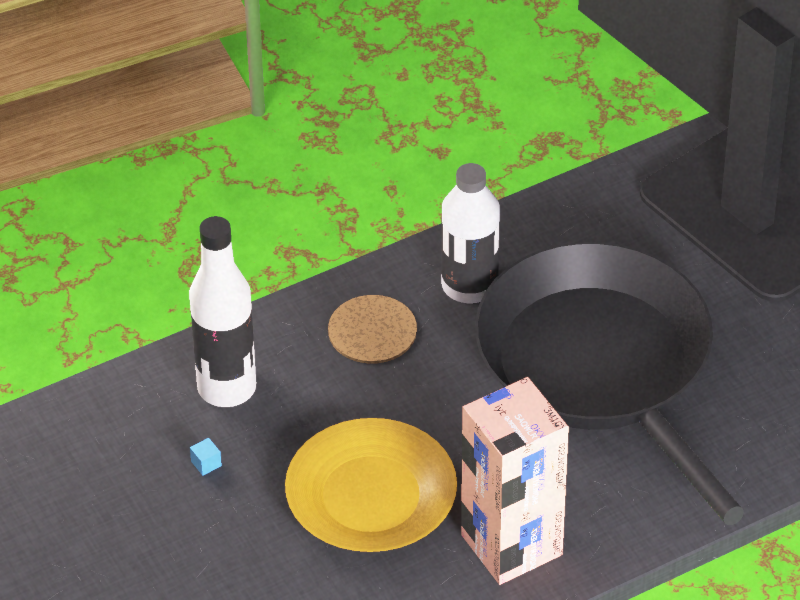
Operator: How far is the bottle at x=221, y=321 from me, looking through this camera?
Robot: Roughly 314 centimeters
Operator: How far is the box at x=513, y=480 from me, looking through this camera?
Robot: Roughly 297 centimeters
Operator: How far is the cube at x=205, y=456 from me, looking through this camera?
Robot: Roughly 316 centimeters
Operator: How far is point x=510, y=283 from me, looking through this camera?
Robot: Roughly 330 centimeters
